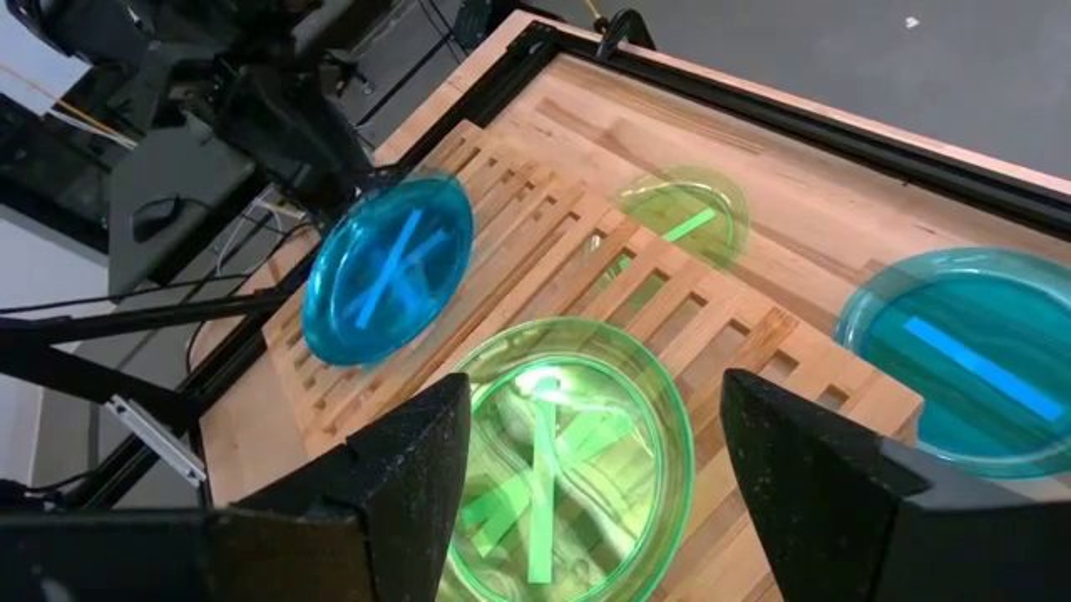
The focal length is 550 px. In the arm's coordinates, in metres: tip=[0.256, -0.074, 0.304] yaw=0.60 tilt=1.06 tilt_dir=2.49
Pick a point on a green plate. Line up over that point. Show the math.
Green plate: pixel (581, 459)
Spot straight below the gripper: (815, 590)
Gap right in the image ≈ -0.072 m
Gap up in the image ≈ 0.042 m
Image right, in the arm's axes = (cos(yaw), sin(yaw)) = (cos(0.60), sin(0.60)) = (0.825, 0.565)
Image up, in the arm's axes = (-sin(yaw), cos(yaw)) = (-0.565, 0.825)
Move = gap right * image right + gap up * image up = -0.072 * (0.825, 0.565) + 0.042 * (-0.565, 0.825) = (-0.083, -0.006) m
New position = tip + move = (0.256, -0.074) + (-0.083, -0.006) = (0.173, -0.080) m
Distance to move = sqrt((-0.083)^2 + (-0.006)^2) = 0.083 m
Lined up to begin with (within 0.02 m)? 0.083 >= 0.02, so no
